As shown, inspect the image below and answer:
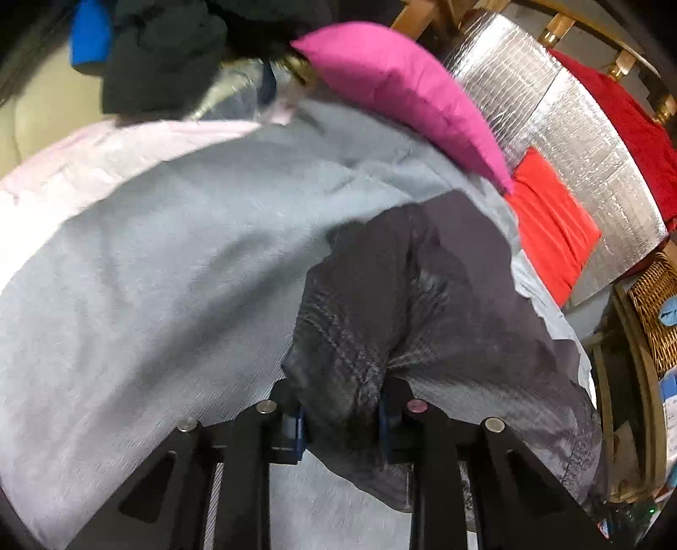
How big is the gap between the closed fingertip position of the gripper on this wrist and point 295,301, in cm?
6.5

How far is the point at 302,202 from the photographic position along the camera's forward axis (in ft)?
0.82

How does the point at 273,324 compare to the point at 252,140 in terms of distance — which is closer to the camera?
the point at 273,324

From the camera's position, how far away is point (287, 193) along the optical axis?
0.25m

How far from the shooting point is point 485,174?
1.117 ft

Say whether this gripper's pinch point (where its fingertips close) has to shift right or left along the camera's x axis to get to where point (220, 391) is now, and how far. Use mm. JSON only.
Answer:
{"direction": "left", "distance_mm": 66}

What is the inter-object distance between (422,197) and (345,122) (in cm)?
17.1

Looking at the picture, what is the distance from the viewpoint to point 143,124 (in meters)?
0.22

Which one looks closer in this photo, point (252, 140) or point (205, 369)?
point (205, 369)

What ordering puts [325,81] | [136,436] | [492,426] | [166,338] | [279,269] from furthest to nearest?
[325,81] > [279,269] > [166,338] > [136,436] > [492,426]

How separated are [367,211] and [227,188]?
6.22 inches

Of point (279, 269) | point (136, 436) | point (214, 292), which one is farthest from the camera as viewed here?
point (279, 269)

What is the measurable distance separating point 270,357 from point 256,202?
144 millimetres

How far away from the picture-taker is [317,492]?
11.5 centimetres

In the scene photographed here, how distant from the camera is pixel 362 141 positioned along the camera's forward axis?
35.9 cm

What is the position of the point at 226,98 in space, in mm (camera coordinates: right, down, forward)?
(-154, -265, 268)

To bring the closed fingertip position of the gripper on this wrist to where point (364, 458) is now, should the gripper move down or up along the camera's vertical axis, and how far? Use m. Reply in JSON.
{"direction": "down", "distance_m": 0.032}

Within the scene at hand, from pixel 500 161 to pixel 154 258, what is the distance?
466mm

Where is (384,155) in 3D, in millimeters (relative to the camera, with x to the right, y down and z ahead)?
(77, -209, 365)

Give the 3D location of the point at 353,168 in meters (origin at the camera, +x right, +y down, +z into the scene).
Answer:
(0.025, -0.177, 0.354)

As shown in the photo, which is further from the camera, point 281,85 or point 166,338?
point 281,85

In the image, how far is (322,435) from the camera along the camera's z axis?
0.09 meters

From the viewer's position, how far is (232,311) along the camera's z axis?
0.526ft

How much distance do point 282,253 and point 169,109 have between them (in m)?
0.26

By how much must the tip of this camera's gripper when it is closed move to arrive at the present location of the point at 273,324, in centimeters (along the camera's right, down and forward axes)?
(-4.1, -1.1, 3.7)

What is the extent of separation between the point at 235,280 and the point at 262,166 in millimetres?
160

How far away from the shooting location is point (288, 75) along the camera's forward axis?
323 mm
